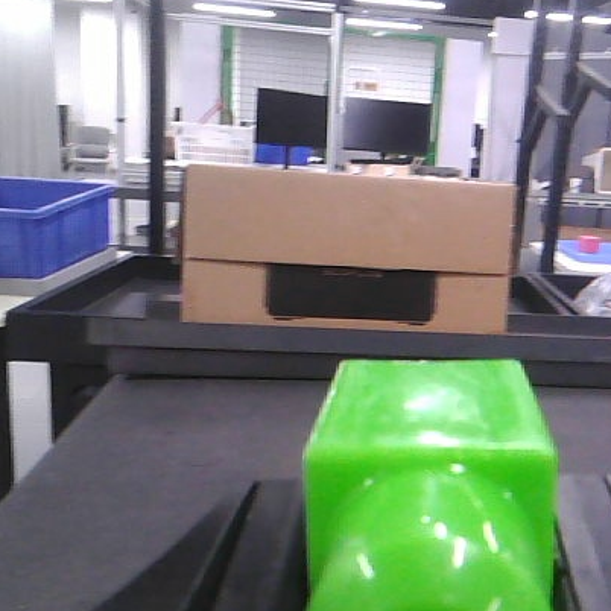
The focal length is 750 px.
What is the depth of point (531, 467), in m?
0.092
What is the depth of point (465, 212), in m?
1.013
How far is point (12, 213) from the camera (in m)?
1.420
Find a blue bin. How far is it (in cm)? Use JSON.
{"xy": [25, 227], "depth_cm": 143.5}
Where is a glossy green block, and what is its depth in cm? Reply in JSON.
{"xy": [427, 592], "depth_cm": 8.0}
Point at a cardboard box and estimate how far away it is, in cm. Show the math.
Location: (347, 262)
Edges: (183, 243), (511, 255)
Apparent span = sqrt((511 - 183)^2 + (255 - 243)^2) = 328 px
Physical span ≈ 43.4 cm
Depth = focal length * physical span / apparent span = 750 * 43.4 / 328 = 99.2 cm
